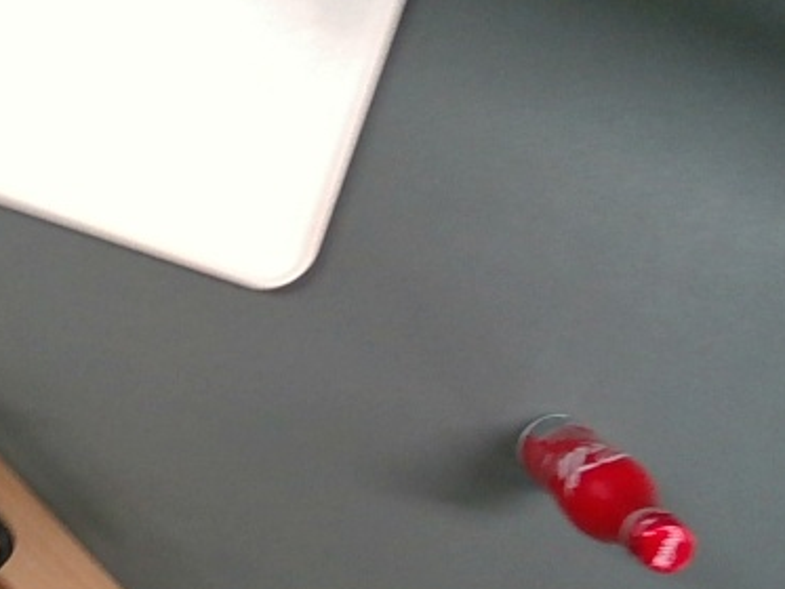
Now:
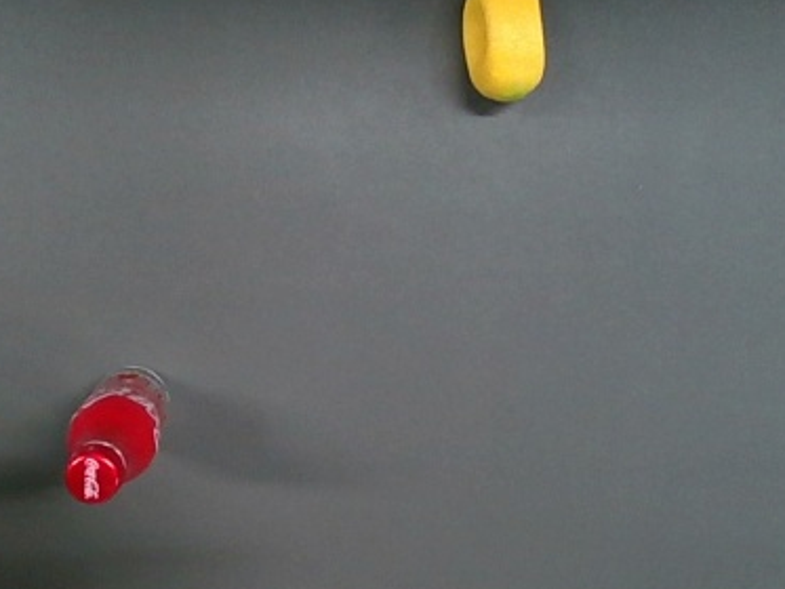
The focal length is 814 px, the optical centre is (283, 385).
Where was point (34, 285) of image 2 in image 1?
[513, 311]
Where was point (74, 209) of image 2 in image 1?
[580, 253]
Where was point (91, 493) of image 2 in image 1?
[666, 562]
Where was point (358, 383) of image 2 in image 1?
[769, 502]
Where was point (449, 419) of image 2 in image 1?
out of view
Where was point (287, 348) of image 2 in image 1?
[718, 447]
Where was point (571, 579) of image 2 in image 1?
out of view
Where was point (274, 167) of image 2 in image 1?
[779, 276]
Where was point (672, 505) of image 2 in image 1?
out of view
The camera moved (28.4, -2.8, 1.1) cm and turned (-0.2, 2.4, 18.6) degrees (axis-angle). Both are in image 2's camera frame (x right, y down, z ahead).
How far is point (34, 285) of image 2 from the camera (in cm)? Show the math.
Same point in image 1: (513, 311)
Lens distortion: small
Corrected for the turn = (513, 311) rotated by (0.2, -2.4, -18.6) degrees = (442, 246)
Shift in x = 442 - 34 = 408 px
Pixels from centre = 442 - 283 = 159 px
Depth = (focal length · move right - pixels from centre · move ahead) / shift = (814 · 28.4 - 159 · 1.1) / 408 = (23117.6 - 174.9) / 408 = 22942.7 / 408 = 56.2 cm
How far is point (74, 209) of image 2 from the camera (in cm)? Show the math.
Same point in image 1: (580, 253)
Lens distortion: small
Corrected for the turn = (580, 253) rotated by (0.2, -2.4, -18.6) degrees = (486, 170)
Shift in x = 486 - 74 = 412 px
Pixels from centre = 486 - 283 = 203 px
Depth = (focal length · move right - pixels from centre · move ahead) / shift = (814 · 28.4 - 203 · 1.1) / 412 = (23117.6 - 223.3) / 412 = 22894.3 / 412 = 55.6 cm
